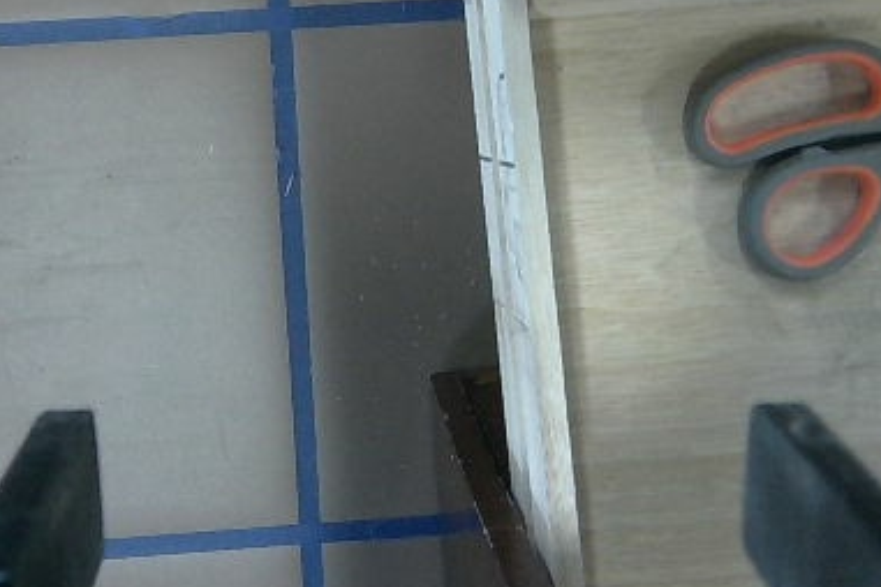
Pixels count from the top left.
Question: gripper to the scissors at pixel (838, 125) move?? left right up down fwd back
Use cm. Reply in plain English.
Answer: 14.6 centimeters right, 0.8 centimeters up and 20.5 centimeters forward, relative to the hand.

